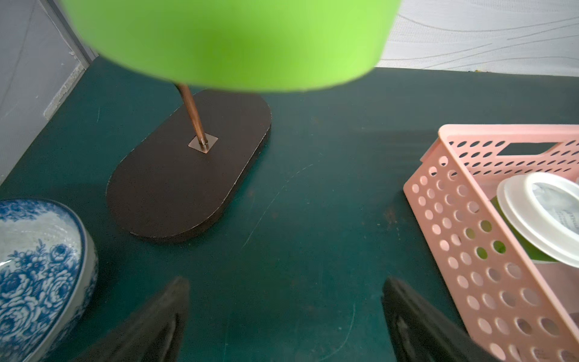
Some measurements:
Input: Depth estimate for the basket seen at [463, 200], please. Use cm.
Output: 16.3
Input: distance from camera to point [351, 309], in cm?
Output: 17.5
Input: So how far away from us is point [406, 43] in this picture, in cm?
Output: 37.5
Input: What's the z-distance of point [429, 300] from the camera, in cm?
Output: 18.4
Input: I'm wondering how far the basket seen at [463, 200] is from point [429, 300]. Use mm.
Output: 91
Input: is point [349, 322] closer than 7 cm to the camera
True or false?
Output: false
